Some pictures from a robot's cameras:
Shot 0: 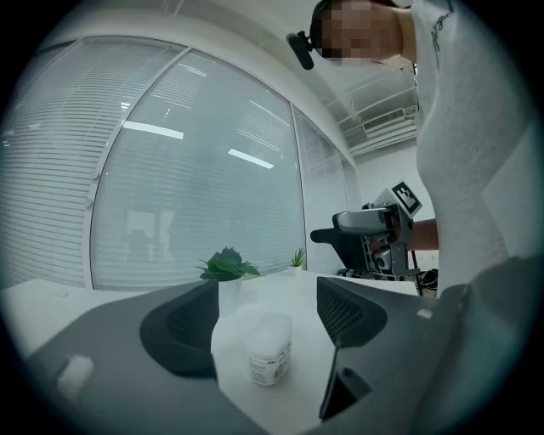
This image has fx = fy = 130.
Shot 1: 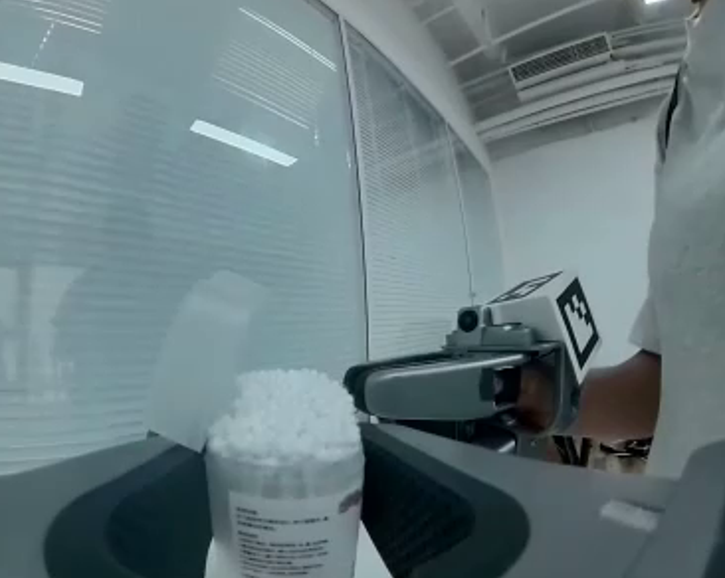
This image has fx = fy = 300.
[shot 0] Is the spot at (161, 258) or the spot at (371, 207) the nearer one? spot at (371, 207)
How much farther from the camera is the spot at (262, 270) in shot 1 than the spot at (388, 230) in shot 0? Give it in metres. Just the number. 0.470
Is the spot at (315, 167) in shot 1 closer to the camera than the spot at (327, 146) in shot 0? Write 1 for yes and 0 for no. 1
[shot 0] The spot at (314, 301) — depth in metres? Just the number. 0.322
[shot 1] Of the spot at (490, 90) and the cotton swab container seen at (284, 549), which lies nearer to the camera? cotton swab container seen at (284, 549)
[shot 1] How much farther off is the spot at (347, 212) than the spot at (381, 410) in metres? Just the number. 0.737
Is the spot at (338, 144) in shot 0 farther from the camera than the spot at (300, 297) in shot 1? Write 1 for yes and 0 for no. 1
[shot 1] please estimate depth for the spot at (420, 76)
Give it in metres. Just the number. 1.671
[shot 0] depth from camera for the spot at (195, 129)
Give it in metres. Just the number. 0.476
